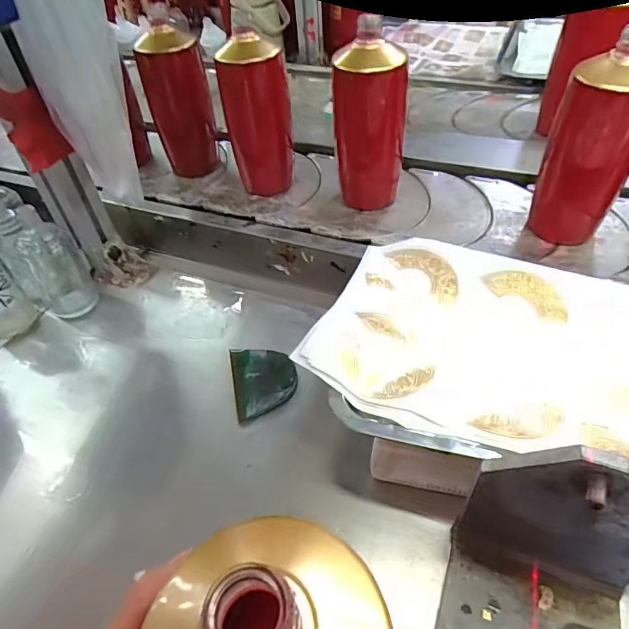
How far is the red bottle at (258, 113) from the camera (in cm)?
57.3
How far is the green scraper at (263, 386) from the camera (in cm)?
43.1
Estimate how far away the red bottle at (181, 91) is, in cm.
61.2
